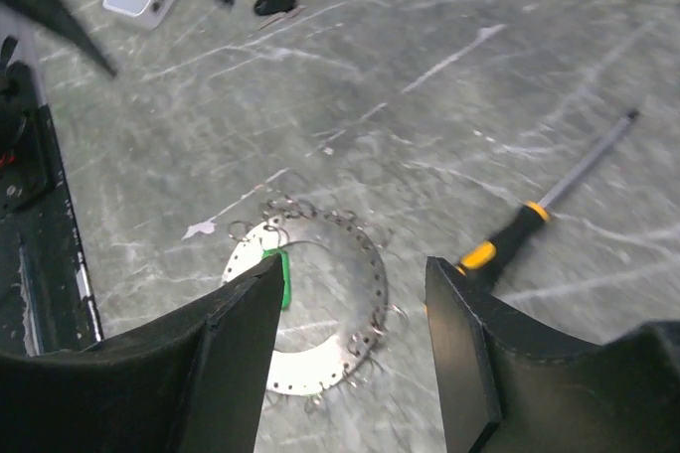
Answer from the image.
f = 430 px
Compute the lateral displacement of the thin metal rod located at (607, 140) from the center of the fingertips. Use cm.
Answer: right: 16.9
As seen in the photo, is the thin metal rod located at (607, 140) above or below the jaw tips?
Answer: Above.
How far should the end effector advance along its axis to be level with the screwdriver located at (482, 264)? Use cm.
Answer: 7.1
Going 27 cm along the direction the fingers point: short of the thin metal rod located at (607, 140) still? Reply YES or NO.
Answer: NO.
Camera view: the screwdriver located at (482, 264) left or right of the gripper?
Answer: right
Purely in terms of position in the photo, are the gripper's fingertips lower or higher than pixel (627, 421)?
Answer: Higher.
